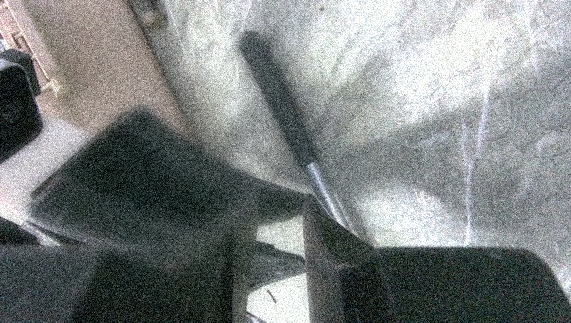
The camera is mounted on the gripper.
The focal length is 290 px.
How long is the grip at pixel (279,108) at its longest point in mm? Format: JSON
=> {"value_mm": 86}
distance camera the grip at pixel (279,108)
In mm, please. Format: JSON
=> {"value_mm": 171}
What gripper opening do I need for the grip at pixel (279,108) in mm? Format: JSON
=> {"value_mm": 14}
